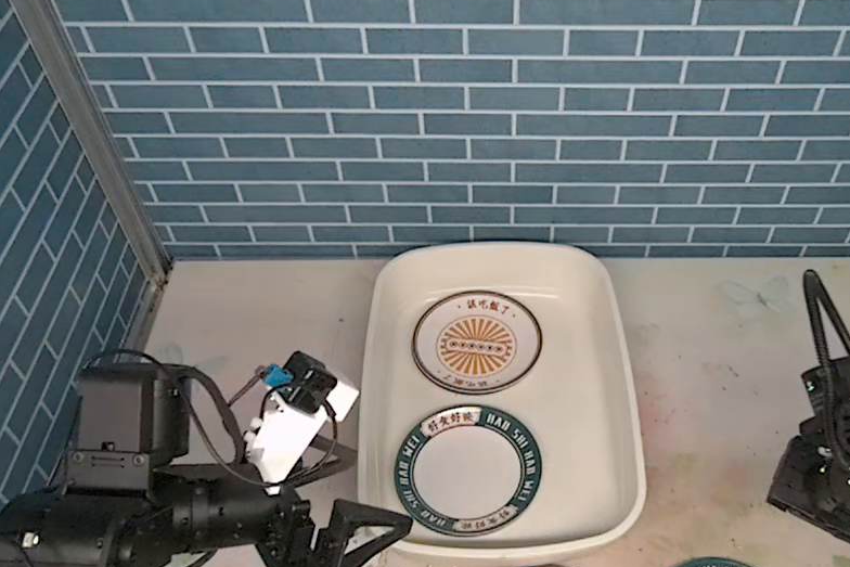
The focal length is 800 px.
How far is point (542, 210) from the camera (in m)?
1.200
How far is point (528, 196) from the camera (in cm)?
117.9
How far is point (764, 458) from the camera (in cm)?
102.0
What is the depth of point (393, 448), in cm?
101.2
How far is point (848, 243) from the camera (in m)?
1.254
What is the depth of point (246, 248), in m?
1.254
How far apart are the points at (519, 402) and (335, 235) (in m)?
0.415
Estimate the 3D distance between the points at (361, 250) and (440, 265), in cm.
21.9
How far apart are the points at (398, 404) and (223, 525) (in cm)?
52.7
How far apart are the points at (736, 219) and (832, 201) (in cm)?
13.8
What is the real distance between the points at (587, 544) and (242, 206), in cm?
72.3
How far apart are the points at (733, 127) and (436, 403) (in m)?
0.549
